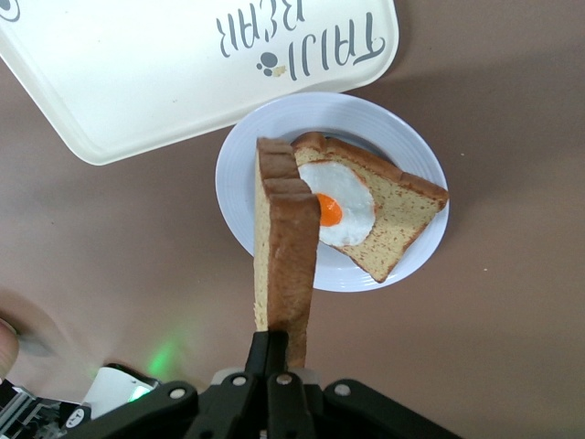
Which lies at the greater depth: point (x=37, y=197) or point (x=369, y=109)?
point (x=37, y=197)

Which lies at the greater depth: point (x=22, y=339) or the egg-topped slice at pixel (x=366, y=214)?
point (x=22, y=339)

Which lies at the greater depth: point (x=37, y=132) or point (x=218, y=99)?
point (x=37, y=132)

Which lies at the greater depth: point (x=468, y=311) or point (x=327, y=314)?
point (x=327, y=314)

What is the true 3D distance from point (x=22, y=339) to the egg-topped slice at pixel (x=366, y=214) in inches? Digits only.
39.4

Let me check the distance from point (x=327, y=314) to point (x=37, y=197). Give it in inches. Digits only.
17.5

